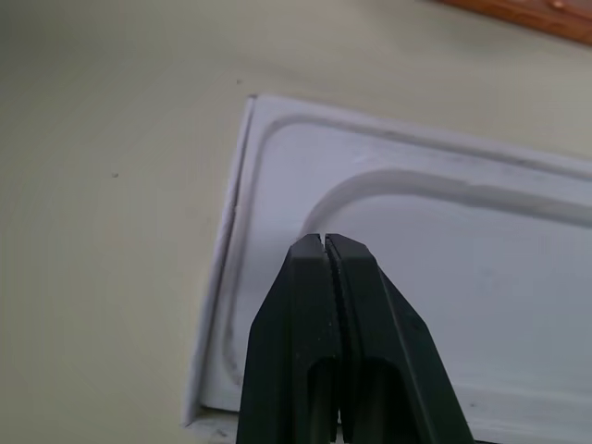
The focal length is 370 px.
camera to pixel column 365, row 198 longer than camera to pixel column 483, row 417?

yes

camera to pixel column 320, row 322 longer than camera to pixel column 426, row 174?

no

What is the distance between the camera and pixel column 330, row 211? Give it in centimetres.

10.9 cm

